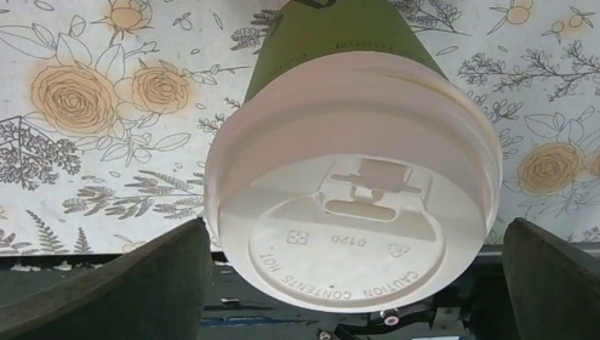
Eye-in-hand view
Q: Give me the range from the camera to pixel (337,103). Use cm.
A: 12.4 cm.
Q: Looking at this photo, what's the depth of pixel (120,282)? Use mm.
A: 101 mm.
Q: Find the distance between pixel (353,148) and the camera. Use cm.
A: 11.8 cm.
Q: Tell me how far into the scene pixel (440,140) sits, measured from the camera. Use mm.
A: 123 mm.
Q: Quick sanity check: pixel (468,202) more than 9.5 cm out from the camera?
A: Yes.
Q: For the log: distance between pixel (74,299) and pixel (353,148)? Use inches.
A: 2.4 in.
